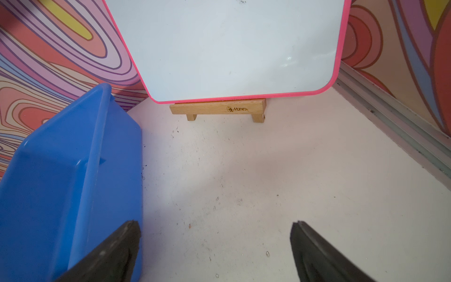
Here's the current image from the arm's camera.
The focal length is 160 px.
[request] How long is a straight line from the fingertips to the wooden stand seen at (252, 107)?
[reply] 0.195 metres.
